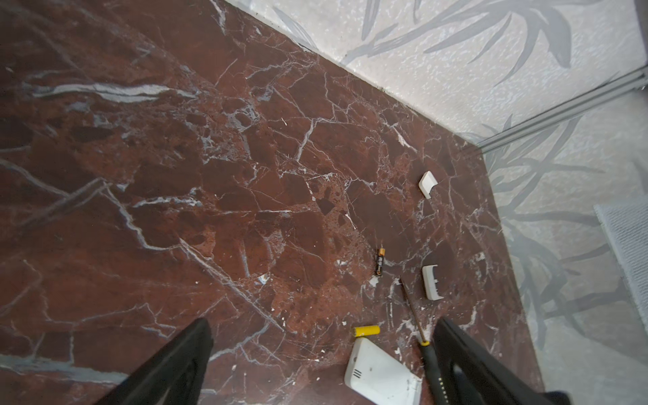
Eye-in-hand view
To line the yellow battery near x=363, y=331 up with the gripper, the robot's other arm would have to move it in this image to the left.
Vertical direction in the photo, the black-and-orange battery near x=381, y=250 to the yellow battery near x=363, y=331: down.
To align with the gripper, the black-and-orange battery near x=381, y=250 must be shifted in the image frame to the left.
